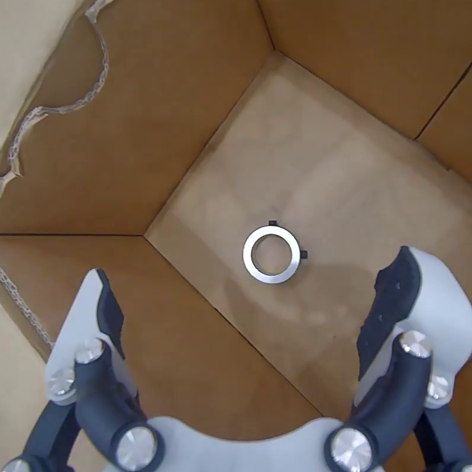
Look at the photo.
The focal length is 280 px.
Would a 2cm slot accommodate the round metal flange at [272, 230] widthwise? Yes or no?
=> no
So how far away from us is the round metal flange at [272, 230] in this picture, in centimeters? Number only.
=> 23.6
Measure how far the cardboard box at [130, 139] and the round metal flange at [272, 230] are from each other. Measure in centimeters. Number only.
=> 12.5
